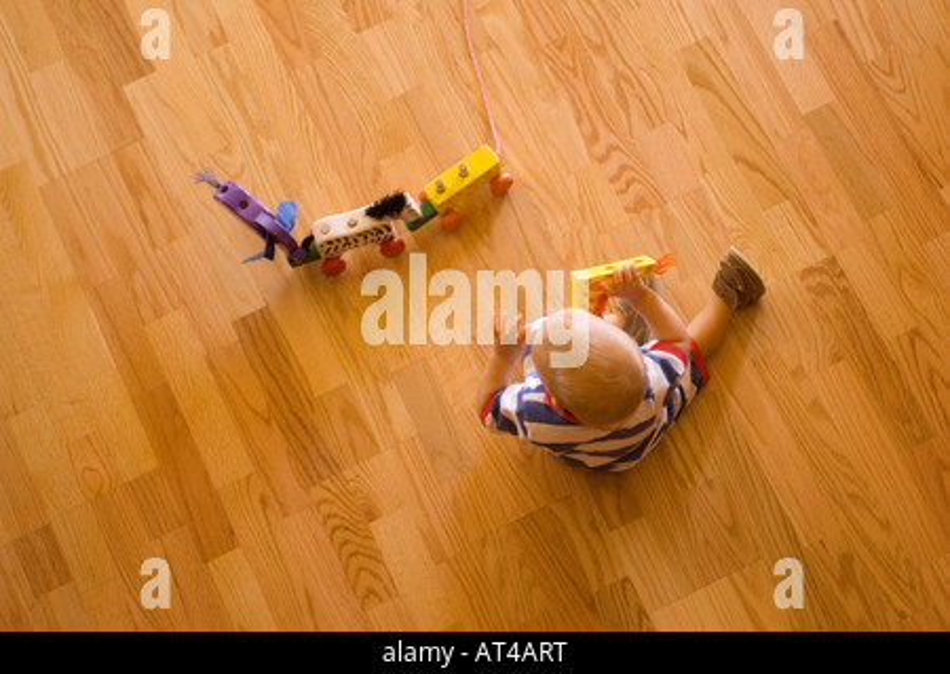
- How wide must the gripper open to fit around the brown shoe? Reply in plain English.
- About 0.07 meters, judging by the image.
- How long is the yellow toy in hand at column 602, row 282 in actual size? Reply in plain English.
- I'd guess 0.16 meters.
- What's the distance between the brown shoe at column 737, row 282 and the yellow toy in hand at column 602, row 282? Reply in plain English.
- ~0.21 meters
